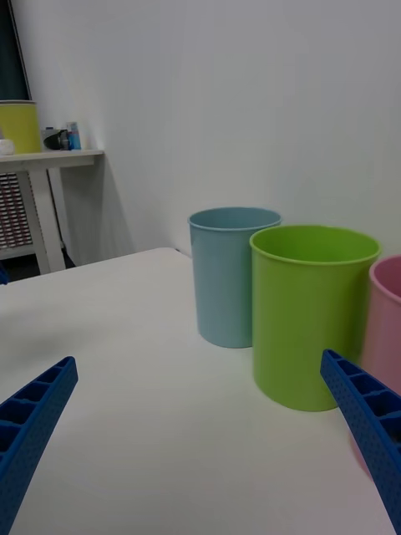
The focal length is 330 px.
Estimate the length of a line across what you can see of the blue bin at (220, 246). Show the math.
True size ≈ 26.3 cm
Edges: (235, 207), (235, 347)
Size in pixels = 347 - 207 = 140 px
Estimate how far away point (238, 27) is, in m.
0.647
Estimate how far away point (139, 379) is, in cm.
52.1
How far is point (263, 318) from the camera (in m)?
0.438
